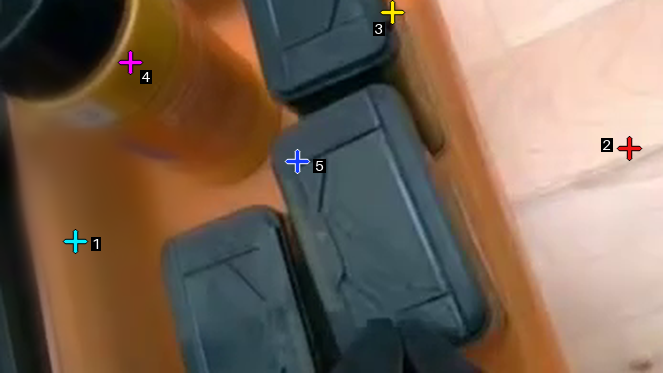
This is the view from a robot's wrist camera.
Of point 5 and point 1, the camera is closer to point 5.
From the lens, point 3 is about 13.5 cm away.
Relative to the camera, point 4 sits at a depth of 14.9 cm.
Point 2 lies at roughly 18.8 cm from the camera.
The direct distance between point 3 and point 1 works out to 11.5 cm.
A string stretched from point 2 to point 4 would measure 14.4 cm.
